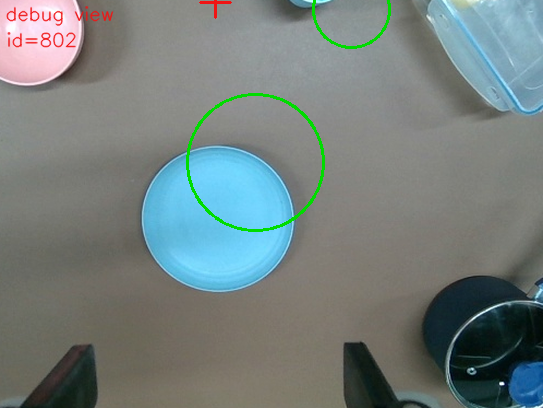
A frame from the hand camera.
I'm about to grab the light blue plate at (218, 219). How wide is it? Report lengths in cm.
20.2
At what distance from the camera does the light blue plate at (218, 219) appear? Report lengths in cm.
57.9
